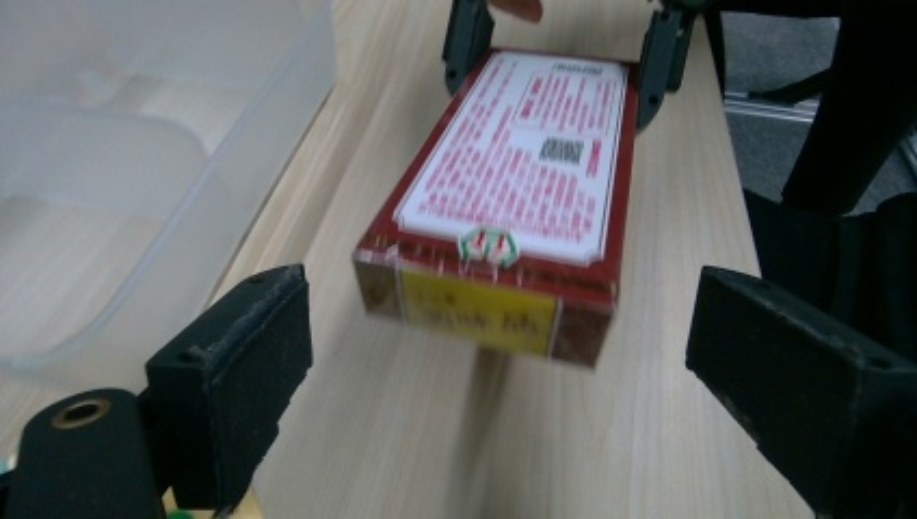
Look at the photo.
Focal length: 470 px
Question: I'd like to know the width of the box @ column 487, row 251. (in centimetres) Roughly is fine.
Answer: roughly 6 centimetres

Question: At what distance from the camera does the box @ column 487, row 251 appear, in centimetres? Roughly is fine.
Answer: roughly 11 centimetres

